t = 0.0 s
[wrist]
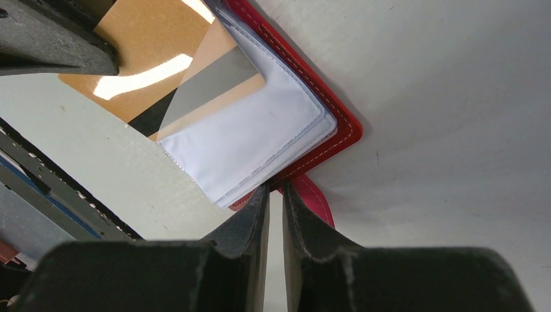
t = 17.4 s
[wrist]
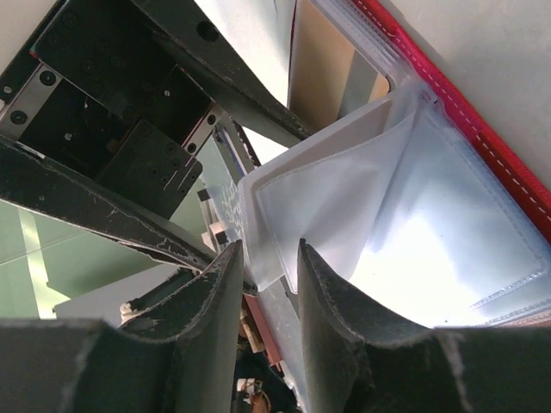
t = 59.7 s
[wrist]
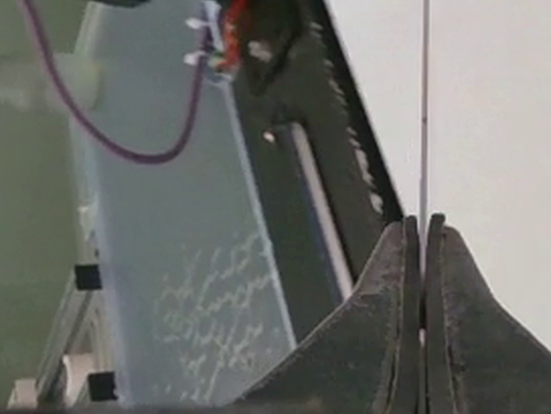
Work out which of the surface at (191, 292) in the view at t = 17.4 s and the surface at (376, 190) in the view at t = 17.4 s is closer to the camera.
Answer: The surface at (191, 292) in the view at t = 17.4 s.
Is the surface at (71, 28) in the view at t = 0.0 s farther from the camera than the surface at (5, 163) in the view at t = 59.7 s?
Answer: No.
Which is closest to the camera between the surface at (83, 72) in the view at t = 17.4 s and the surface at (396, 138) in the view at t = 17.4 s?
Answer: The surface at (396, 138) in the view at t = 17.4 s.
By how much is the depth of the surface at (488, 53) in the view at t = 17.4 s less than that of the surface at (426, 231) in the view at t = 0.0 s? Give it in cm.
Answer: 4.1 centimeters.
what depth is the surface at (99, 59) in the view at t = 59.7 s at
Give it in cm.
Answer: 99.1 centimeters.
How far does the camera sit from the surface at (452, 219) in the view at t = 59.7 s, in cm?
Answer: 38.9 centimeters.
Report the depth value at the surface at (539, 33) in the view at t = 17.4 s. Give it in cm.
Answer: 8.0 centimeters.
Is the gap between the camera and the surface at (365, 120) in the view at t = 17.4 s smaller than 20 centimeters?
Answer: Yes.
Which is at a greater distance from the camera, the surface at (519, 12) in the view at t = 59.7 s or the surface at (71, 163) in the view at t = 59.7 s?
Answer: The surface at (71, 163) in the view at t = 59.7 s.
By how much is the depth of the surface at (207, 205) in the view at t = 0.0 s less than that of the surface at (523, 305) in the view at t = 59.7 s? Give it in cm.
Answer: 15.0 centimeters.
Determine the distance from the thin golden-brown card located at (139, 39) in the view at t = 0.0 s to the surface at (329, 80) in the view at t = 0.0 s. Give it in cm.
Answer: 7.5 centimeters.
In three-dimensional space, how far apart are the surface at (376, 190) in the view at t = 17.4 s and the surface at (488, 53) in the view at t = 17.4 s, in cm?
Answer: 5.5 centimeters.
